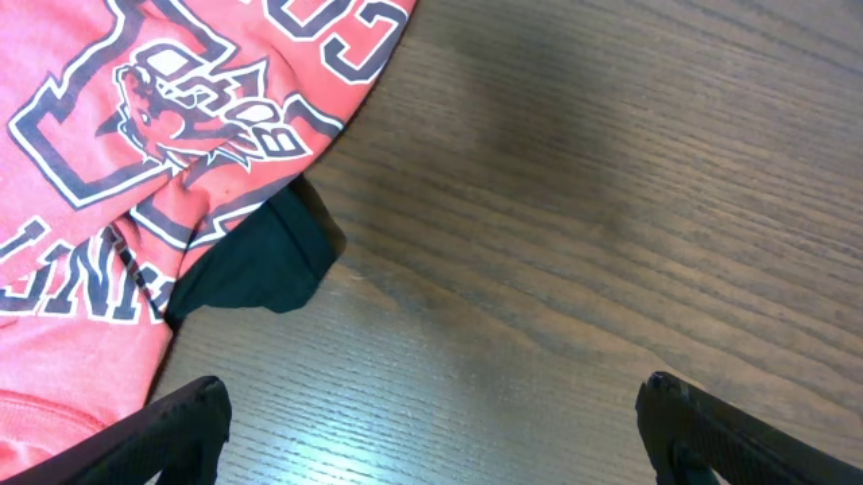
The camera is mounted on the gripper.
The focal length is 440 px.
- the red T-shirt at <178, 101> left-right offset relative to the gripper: Left: 11.8 cm.
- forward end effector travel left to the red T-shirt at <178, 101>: 13.9 cm.
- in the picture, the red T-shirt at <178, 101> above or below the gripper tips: Above.
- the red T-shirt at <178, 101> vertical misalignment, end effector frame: Up: 4.3 cm.
